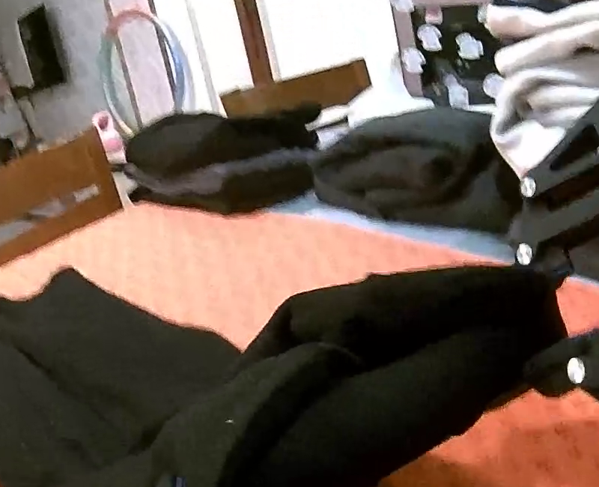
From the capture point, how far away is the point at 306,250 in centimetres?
57.0

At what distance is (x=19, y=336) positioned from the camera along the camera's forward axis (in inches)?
16.58

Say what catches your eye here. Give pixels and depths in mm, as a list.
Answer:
- wooden chair [1, 210]: 827 mm
- black garment [135, 367]: 368 mm
- orange patterned table [547, 486]: 253 mm

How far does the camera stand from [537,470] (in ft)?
0.869

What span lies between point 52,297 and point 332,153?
34.1cm

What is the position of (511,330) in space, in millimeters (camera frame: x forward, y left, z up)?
(170, -69, -25)

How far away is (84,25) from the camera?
137.36 inches

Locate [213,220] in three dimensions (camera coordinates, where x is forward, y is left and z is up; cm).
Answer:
(70.3, 10.8, 2.9)

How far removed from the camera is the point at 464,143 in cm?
53.3

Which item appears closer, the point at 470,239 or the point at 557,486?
the point at 557,486

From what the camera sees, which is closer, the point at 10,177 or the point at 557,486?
the point at 557,486

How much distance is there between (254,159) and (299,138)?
0.297 ft

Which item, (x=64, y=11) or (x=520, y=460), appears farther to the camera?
(x=64, y=11)

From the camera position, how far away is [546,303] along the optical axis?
17.2 cm

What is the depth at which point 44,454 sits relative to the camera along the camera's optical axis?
0.299 metres

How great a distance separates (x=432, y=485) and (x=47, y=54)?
4407mm

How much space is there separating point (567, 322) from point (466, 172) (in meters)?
0.198

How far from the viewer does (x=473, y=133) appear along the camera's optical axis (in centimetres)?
54.7
